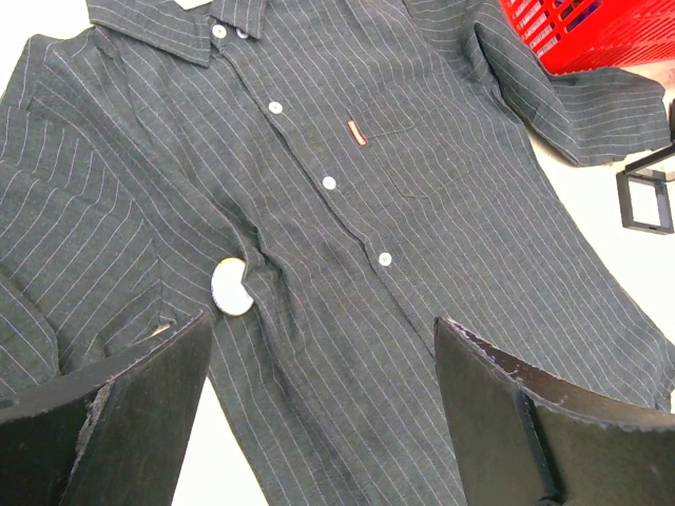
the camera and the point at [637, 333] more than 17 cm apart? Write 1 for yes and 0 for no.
1
